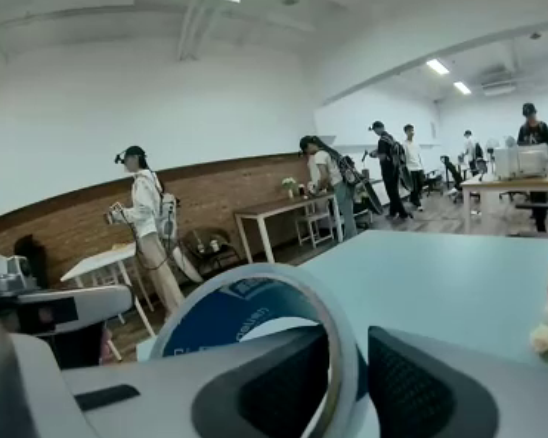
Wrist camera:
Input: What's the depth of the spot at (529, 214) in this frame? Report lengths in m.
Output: That's 1.889 metres.
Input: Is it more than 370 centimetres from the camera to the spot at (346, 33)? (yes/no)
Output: no
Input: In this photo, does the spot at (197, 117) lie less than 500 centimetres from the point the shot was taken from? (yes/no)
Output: yes
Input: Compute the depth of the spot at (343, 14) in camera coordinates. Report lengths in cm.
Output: 238.5 centimetres from the camera.
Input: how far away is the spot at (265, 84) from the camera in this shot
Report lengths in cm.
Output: Estimated at 307.6 centimetres.
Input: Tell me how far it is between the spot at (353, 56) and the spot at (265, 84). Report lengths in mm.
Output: I get 1312 millimetres.
